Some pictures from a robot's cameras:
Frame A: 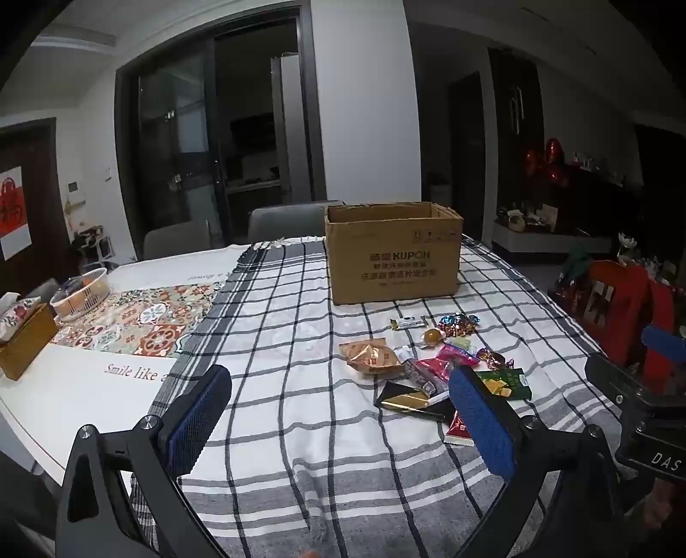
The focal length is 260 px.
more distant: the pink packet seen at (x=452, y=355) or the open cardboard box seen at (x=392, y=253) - The open cardboard box
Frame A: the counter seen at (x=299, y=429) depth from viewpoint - 9.9 inches
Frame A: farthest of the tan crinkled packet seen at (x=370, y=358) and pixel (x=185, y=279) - Pixel (x=185, y=279)
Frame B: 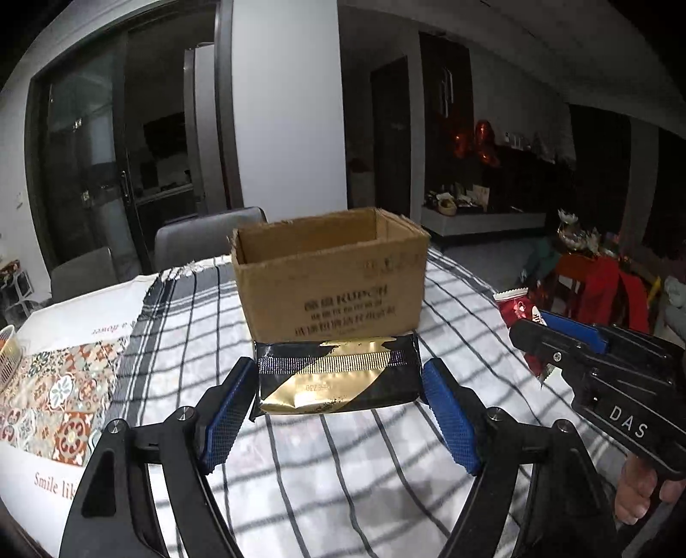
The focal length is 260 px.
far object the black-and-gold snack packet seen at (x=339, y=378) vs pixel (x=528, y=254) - Pixel (x=528, y=254)
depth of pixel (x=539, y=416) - 8.8 inches
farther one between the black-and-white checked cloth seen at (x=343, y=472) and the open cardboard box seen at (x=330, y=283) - The open cardboard box
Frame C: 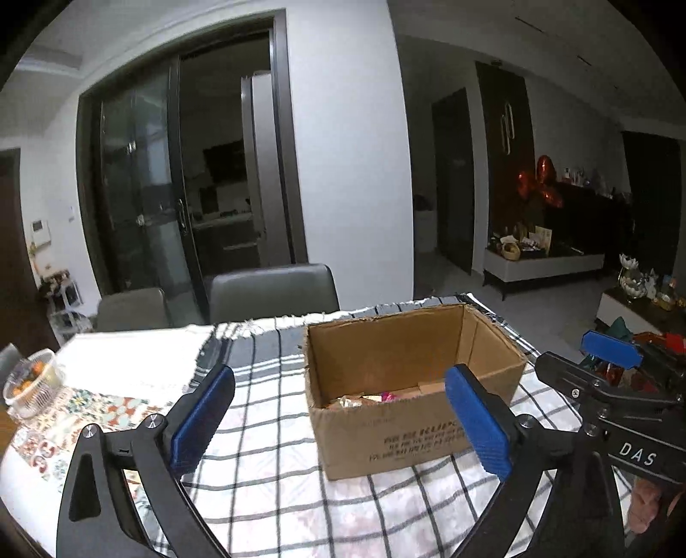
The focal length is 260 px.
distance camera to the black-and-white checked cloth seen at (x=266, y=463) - 11.6 inches
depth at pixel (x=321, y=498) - 9.6 inches
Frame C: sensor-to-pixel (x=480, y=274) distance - 97.7 inches
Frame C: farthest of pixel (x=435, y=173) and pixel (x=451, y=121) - Pixel (x=435, y=173)
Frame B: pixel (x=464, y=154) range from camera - 86.8 inches
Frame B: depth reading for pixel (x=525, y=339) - 4.7 inches
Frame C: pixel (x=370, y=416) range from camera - 8.4 inches
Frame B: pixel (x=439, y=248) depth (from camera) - 97.0 inches
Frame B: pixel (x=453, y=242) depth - 99.8 inches
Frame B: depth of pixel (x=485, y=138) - 84.8 inches
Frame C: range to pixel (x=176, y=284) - 59.0 inches
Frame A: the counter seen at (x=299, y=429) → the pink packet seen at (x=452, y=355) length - 8.0 inches
